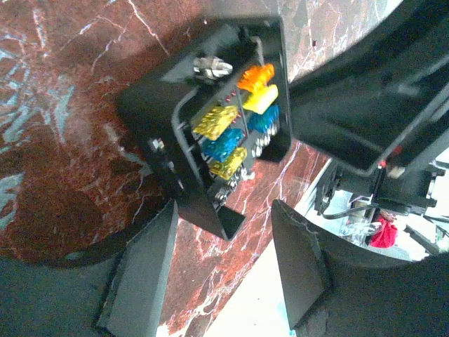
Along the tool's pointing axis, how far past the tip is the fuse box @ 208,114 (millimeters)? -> 8
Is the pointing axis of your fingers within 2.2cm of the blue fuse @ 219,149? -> no
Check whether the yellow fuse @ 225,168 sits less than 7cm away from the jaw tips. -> yes
